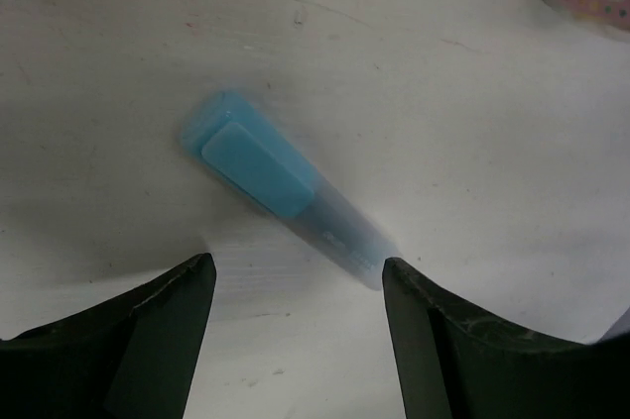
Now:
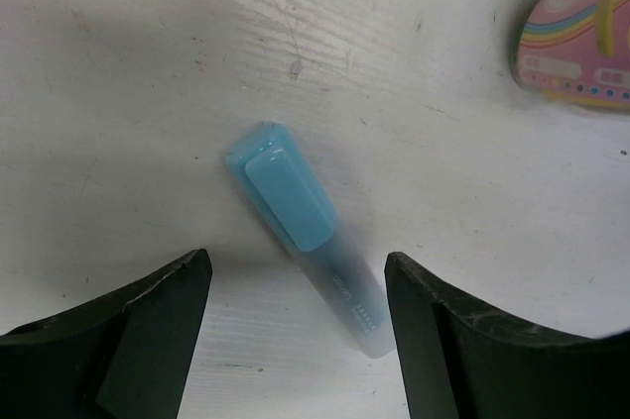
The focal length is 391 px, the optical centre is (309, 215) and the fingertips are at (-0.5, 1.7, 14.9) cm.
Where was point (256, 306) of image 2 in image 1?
[277, 262]
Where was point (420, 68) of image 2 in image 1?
out of view
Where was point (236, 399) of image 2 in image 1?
[267, 340]
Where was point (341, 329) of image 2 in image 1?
[347, 271]
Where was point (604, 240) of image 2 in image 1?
[616, 151]
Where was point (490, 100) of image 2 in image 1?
[513, 24]
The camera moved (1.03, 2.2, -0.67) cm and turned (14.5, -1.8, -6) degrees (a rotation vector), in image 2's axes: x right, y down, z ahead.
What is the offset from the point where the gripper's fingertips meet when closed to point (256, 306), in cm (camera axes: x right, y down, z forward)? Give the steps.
In image 1: (277, 262)
Lens distortion: small
Without the rotation = (277, 262) rotated by (-14.5, 1.8, 6) degrees = (277, 364)
Parallax in y = 364 - 306 = 58 px
Pixels from centre = 364 - 215 = 149 px
Depth = (focal length × move down - pixels from centre × move ahead) / parallax = (391 × 2.2 - 149 × (-0.67)) / 58 = (860.2 - (-99.83)) / 58 = 960.03 / 58 = 16.6 cm
Right of the camera = (x - centre x) × depth / focal length = (256 - 309) × 16.6 / 391 = -2.3 cm
Down from the camera = (y - centre y) × depth / focal length = (306 - 215) × 16.6 / 391 = 3.9 cm
Offset = (right, down, depth) - fingertips = (-2.3, 3.9, 16.6) - (-0.5, 1.7, 14.9) = (-1.8, 2.2, 1.7) cm
Between the fingers? no
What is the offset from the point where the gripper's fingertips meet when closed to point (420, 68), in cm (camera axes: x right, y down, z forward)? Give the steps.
In image 1: out of view, so can't triangulate
Estimated depth ≈ 14.3 cm
Right of the camera = (x - centre x) × depth / focal length = (420 - 309) × 14.3 / 391 = 4.1 cm
Down from the camera = (y - centre y) × depth / focal length = (68 - 215) × 14.3 / 391 = -5.4 cm
Offset = (right, down, depth) - fingertips = (4.1, -5.4, 14.3) - (-0.5, 1.7, 14.9) = (4.6, -7.1, -0.6) cm
Between the fingers? no
